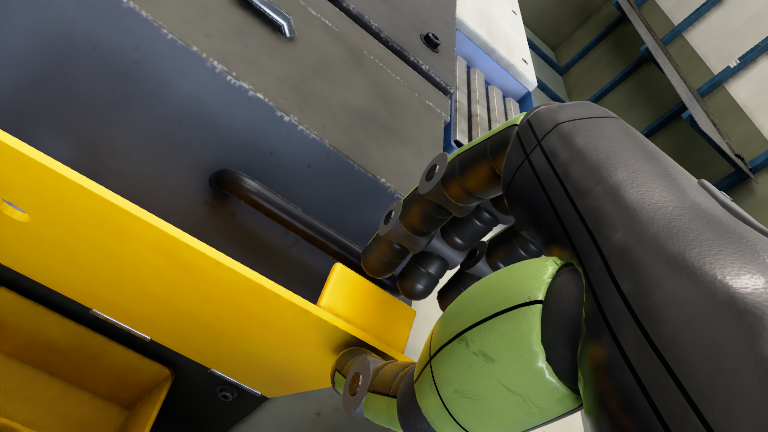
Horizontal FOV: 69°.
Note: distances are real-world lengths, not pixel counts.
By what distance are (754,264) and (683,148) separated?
3.696 m

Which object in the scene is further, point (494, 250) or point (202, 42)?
point (202, 42)

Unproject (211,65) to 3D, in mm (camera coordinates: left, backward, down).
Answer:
(75, -246, -66)

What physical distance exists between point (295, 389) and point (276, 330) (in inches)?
2.68

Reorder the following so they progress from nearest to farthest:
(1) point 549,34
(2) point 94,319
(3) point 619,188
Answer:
(3) point 619,188 < (2) point 94,319 < (1) point 549,34

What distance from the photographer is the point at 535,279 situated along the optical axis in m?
0.099

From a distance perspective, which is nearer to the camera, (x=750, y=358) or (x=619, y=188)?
(x=750, y=358)

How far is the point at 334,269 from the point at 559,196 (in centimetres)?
9.4

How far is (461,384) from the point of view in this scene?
0.107 metres

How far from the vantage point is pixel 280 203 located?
22.3 cm

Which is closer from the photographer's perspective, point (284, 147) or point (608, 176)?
point (608, 176)

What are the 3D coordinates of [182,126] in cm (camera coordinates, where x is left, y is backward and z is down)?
(8.7, -24.2, -3.9)

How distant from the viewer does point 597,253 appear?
3.64 inches

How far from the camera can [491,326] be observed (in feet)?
0.330

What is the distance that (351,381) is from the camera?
0.162 meters

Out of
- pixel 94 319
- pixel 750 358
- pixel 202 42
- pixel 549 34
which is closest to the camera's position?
pixel 750 358

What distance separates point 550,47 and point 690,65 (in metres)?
1.964

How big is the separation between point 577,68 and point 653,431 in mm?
5317

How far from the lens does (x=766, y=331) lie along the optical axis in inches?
2.68

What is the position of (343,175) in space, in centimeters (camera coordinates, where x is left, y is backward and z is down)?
(1.9, -26.9, -1.9)

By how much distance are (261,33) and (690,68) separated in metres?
4.069

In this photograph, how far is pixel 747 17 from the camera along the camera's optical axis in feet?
11.556

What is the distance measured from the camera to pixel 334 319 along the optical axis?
0.176 m
